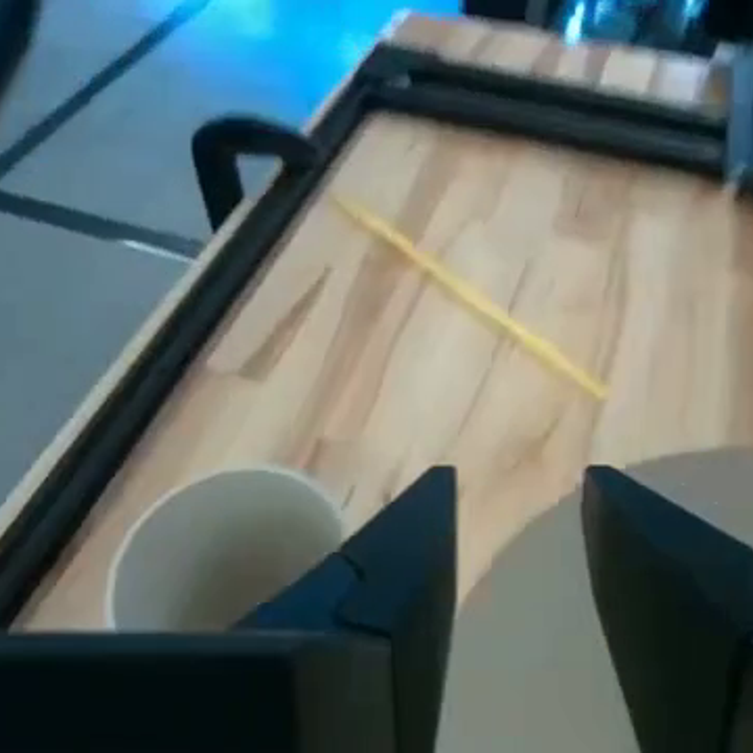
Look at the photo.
<question>Give the vertical distance between the gripper's pointing direction and the white cup seen at column 218, row 546 in the hand-mounted camera view. Round it.</question>
<answer>Estimate: 4 in down.</answer>
<question>Lateral shift needed to align the end effector with the white cup seen at column 218, row 546? Round it.</question>
<answer>Should be 4 in to the left.</answer>
<question>how far to the thin yellow stick seen at column 469, row 300 from the fingertips
Round it.</question>
<answer>roughly 14 in</answer>
<question>Would the gripper still be short of the white cup seen at column 218, row 546 after advancing 2 in in the direction it points? (Y/N)</question>
<answer>Y</answer>
